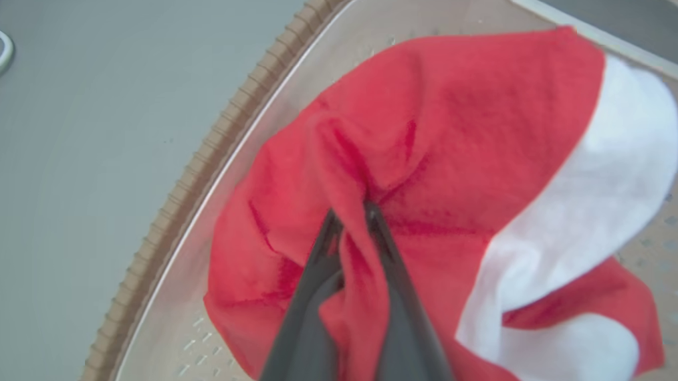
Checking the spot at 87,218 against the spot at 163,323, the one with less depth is the spot at 163,323.
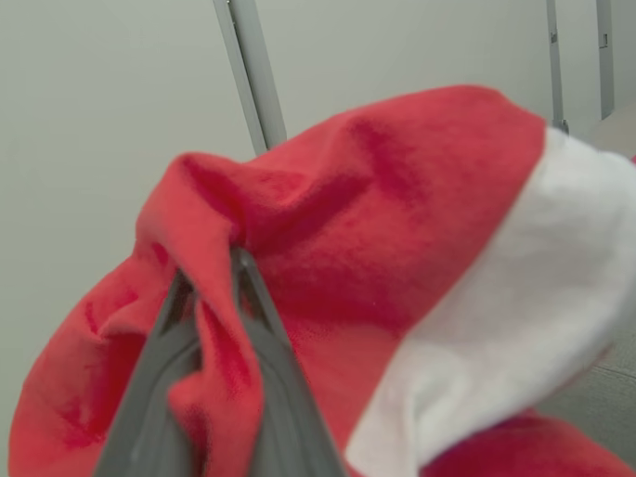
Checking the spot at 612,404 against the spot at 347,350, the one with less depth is the spot at 347,350.
